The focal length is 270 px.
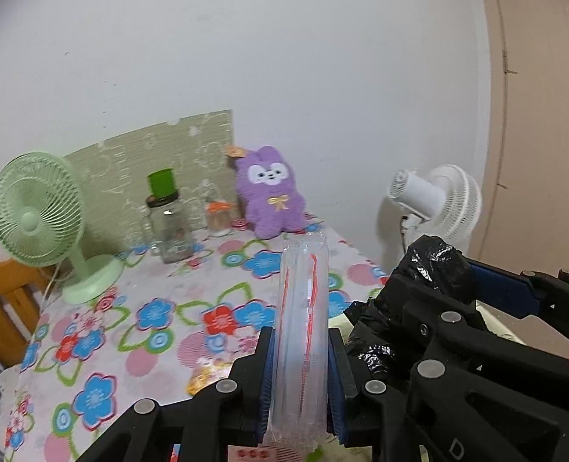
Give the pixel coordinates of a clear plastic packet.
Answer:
[301, 332]

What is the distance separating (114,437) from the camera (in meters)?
0.04

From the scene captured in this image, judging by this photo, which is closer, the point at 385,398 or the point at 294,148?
the point at 385,398

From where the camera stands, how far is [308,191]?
753 mm

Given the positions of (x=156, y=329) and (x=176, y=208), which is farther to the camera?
(x=176, y=208)

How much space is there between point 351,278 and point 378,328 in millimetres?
339

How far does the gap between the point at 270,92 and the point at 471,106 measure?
851 mm

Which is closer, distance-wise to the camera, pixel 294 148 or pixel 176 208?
pixel 176 208

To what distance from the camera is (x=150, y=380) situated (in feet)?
0.92

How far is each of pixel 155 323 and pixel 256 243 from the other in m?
0.27

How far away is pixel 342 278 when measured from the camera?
1.448ft

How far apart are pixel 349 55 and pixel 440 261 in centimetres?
73.7

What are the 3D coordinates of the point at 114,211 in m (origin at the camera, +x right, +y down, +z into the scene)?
(-0.419, -0.061, 0.572)

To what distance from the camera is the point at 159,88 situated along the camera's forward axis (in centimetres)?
50.8

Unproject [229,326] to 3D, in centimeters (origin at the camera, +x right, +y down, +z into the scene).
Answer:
(-7.9, 13.5, 36.3)

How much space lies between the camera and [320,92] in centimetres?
64.8

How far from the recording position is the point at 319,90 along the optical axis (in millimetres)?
645

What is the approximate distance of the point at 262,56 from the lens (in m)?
0.56
